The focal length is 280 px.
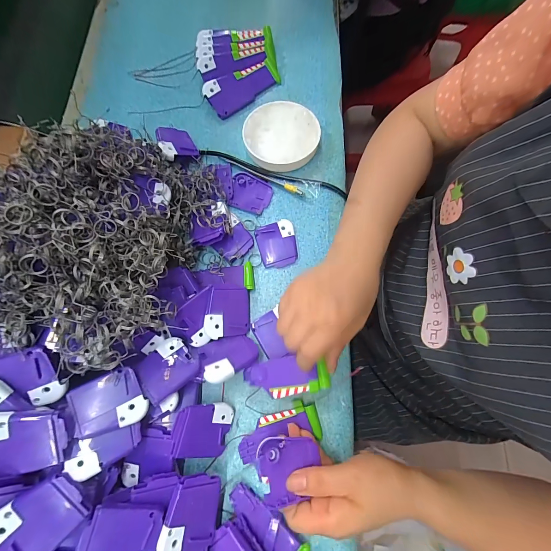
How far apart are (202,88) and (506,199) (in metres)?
0.425

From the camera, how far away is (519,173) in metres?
0.202

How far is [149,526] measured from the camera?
24.3cm

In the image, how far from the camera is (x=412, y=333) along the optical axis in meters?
0.327

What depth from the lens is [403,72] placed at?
0.744 m

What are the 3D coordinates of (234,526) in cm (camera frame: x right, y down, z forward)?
(-4.0, 24.4, 27.1)

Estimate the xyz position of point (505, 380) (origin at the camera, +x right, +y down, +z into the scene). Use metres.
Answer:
(0.187, 0.086, 0.227)

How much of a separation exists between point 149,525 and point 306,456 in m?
0.148

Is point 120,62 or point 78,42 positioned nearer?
point 120,62

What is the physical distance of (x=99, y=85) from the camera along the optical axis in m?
0.454

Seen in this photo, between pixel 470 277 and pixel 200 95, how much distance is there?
44.1 centimetres

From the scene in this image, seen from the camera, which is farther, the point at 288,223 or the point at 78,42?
the point at 78,42

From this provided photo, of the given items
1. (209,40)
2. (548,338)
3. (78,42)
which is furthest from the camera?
(78,42)

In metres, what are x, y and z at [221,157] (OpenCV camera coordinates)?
(-0.079, -0.172, 0.408)

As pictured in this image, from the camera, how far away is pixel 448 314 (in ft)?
0.984

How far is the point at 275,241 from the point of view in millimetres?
369

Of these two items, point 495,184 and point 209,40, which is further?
point 209,40

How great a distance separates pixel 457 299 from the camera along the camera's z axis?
268 mm

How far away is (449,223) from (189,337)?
29.6 cm

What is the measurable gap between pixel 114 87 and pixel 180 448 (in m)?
0.535

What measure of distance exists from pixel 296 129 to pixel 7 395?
0.425 meters

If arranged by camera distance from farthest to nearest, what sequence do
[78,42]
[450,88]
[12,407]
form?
[78,42] → [450,88] → [12,407]

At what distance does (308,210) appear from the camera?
1.265 feet
